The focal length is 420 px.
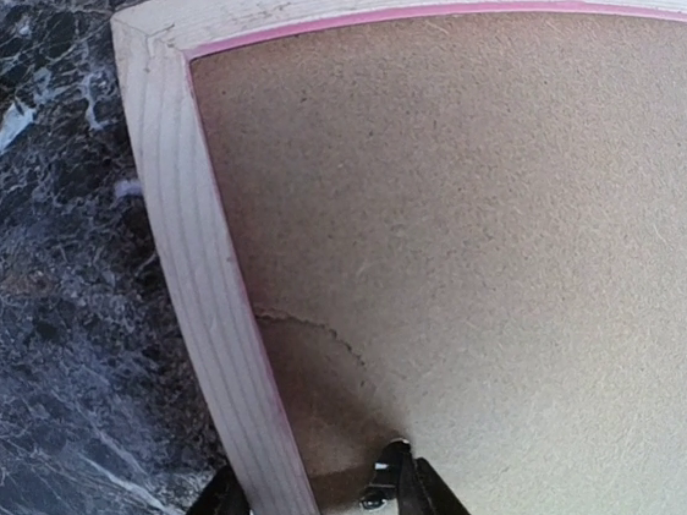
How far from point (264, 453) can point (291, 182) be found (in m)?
0.066

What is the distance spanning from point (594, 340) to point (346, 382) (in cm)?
7.4

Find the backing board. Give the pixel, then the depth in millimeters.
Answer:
[484,233], 99 millimeters

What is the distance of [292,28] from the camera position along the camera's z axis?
88mm

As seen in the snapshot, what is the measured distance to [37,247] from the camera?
86mm

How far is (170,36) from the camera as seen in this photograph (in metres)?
0.085

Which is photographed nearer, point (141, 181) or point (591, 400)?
point (141, 181)

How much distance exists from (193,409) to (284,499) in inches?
1.34

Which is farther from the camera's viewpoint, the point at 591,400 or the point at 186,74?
the point at 591,400

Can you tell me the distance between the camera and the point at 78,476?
3.66 inches

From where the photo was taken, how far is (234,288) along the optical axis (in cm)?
9.3

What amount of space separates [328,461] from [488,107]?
99mm

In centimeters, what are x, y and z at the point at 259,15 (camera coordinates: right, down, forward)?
(-1.9, -5.7, 8.7)

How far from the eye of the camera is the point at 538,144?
9.9 cm

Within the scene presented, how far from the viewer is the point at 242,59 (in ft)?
0.289

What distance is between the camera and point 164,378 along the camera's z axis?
0.311ft

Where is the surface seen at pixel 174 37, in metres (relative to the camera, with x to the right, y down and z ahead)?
(-0.040, -0.053, 0.085)
